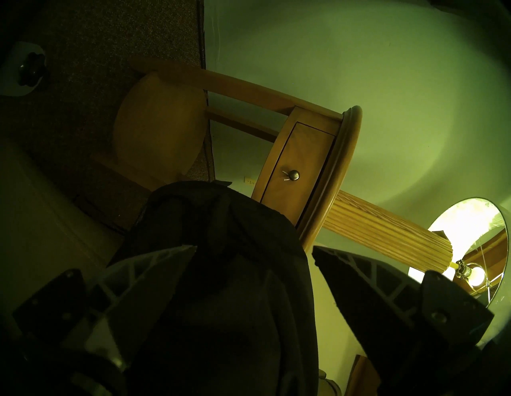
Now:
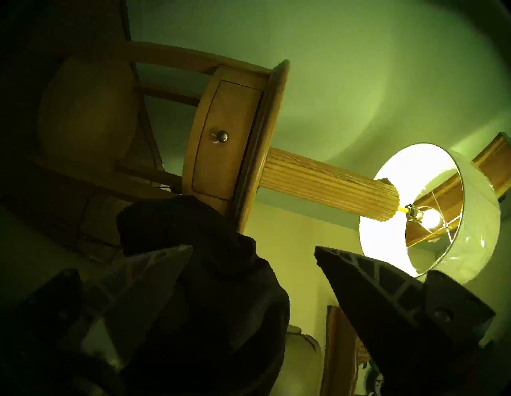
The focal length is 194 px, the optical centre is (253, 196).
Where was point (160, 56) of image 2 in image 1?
[240, 91]
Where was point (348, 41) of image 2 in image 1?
[414, 89]
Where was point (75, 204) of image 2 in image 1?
[133, 207]
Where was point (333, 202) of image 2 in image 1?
[387, 249]
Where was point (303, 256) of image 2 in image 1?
hidden
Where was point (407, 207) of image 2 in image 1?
[458, 263]
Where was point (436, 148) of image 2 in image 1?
[489, 203]
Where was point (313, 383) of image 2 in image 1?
out of view
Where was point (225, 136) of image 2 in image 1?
[297, 175]
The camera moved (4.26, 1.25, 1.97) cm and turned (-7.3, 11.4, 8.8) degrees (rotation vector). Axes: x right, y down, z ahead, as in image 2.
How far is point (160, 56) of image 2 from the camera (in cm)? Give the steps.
In image 1: (240, 91)
Lens distortion: too large to triangulate
Depth ≈ 34.7 cm
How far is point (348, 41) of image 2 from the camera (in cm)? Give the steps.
In image 1: (414, 89)
Lens distortion: too large to triangulate
Depth ≈ 51.4 cm
